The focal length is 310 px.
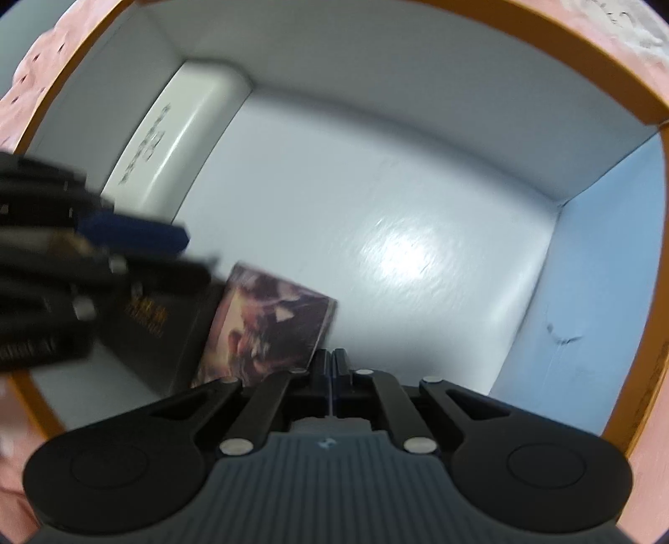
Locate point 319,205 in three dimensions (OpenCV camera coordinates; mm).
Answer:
(-6, -48, 194)

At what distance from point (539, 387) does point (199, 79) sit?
28.4 centimetres

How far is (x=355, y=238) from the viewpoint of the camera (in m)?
0.19

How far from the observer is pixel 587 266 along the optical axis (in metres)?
0.10

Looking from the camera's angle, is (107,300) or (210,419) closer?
(210,419)

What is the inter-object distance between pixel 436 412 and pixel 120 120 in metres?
0.26

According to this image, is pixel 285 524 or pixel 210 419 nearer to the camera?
pixel 285 524

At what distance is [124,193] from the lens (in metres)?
0.19

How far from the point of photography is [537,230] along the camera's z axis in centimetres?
16.3

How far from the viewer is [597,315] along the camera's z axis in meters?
0.08

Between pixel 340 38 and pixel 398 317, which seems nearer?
pixel 340 38

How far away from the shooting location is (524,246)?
0.17 m

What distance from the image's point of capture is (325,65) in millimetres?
136

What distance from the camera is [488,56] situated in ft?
0.28

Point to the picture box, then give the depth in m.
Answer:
(268, 331), 0.167 m

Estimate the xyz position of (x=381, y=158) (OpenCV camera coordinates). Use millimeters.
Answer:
(33, -79, 188)

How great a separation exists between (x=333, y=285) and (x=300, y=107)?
123 mm

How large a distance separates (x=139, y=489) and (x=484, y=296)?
7.21 inches
